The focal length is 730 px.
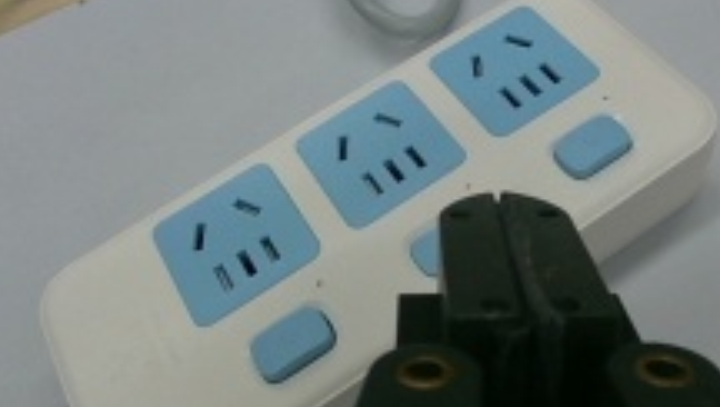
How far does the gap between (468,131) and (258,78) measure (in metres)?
0.095

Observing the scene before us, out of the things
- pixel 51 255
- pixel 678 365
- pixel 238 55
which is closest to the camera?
pixel 678 365

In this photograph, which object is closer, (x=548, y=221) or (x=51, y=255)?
(x=548, y=221)

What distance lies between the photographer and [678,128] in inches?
6.58

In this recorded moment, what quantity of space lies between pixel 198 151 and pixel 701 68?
6.28 inches

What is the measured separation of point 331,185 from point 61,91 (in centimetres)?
13.5

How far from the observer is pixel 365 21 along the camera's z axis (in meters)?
0.252

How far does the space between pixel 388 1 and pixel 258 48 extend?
0.158 feet

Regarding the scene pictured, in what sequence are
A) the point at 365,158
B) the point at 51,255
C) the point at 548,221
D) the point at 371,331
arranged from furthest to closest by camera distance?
1. the point at 51,255
2. the point at 365,158
3. the point at 371,331
4. the point at 548,221

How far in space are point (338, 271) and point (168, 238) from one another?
0.150ft

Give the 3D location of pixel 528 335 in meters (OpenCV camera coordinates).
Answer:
(0.019, 0.015, 0.079)

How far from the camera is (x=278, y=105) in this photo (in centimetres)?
24.2

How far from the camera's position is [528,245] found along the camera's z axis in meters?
0.094

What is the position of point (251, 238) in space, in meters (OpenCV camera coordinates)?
(-0.026, 0.008, 0.180)

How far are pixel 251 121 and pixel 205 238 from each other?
6.7 centimetres

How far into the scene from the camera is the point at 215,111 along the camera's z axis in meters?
0.246

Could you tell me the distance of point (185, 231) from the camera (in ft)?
0.609

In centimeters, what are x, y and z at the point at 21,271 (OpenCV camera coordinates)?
(-10.1, 2.1, 23.0)

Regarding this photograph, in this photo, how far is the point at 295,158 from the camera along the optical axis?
0.190 metres

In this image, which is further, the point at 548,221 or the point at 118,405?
the point at 118,405

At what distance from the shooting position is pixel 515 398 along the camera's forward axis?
0.259ft

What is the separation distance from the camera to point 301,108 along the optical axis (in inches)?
9.37
